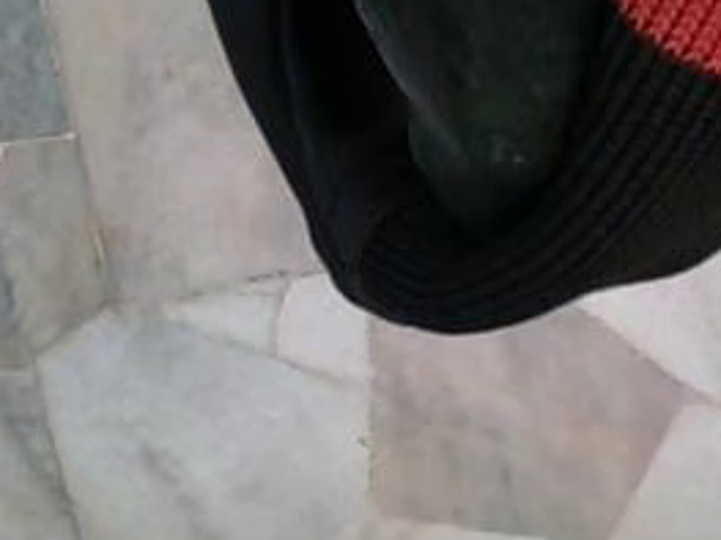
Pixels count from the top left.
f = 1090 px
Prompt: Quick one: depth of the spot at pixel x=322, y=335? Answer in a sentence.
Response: The spot at pixel x=322, y=335 appears at a camera distance of 88 centimetres.

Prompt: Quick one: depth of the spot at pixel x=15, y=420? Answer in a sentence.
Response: The spot at pixel x=15, y=420 appears at a camera distance of 93 centimetres.

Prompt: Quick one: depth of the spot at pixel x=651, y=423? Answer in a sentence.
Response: The spot at pixel x=651, y=423 appears at a camera distance of 92 centimetres.

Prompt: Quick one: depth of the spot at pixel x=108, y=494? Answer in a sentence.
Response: The spot at pixel x=108, y=494 appears at a camera distance of 96 centimetres.

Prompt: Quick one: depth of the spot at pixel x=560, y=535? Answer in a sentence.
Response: The spot at pixel x=560, y=535 appears at a camera distance of 98 centimetres.

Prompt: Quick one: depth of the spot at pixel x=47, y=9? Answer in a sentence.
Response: The spot at pixel x=47, y=9 appears at a camera distance of 76 centimetres.

